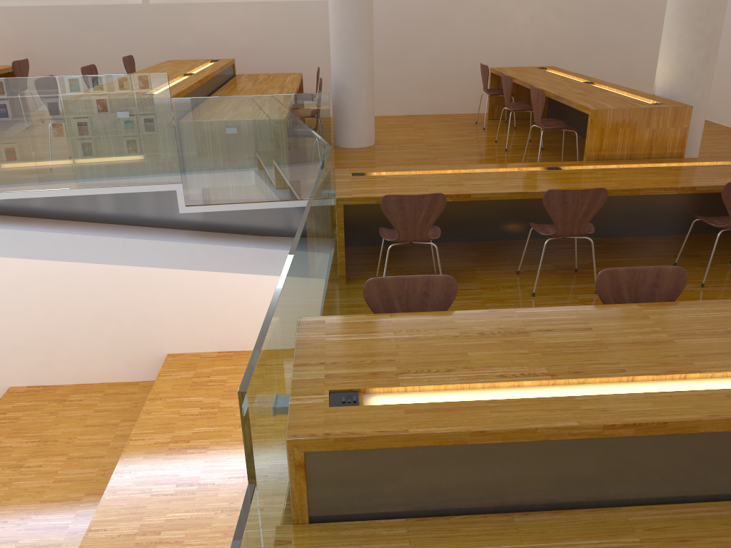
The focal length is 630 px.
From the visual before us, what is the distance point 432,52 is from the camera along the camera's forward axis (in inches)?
311

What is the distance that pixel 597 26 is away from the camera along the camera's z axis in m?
7.88

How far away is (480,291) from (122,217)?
277 cm

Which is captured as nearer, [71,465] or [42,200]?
[42,200]

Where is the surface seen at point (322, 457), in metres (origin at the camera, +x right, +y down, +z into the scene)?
(-0.13, 0.53, 1.83)

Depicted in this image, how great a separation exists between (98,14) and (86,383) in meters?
5.22

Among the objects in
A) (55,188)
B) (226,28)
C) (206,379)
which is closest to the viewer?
(55,188)

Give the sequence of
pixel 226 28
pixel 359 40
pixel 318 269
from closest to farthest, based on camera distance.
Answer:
1. pixel 318 269
2. pixel 359 40
3. pixel 226 28

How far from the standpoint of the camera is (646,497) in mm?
1960

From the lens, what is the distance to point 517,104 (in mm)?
6347

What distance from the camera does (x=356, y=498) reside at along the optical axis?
6.23 ft

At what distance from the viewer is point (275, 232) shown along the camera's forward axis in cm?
507

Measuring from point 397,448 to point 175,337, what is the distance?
7.98 metres

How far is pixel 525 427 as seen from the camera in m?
1.82

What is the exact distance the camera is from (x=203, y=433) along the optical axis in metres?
7.62

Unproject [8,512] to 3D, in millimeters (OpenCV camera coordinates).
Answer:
(-4002, 2675, 7091)

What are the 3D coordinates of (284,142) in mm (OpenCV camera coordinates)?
(-584, -949, 4561)

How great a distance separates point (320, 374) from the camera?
2.10 meters

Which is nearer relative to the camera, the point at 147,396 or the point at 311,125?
the point at 311,125

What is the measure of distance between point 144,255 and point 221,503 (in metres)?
3.10

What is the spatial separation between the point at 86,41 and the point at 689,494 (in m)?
7.96

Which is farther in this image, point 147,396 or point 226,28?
point 147,396

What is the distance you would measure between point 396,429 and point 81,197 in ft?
12.6
